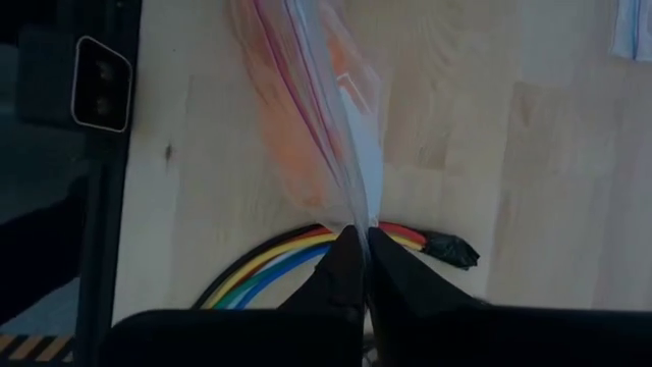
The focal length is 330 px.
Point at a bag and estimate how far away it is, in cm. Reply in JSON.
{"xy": [324, 182], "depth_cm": 21.4}
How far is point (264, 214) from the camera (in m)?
0.216
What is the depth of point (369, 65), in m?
0.217
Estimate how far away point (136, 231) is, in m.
0.209
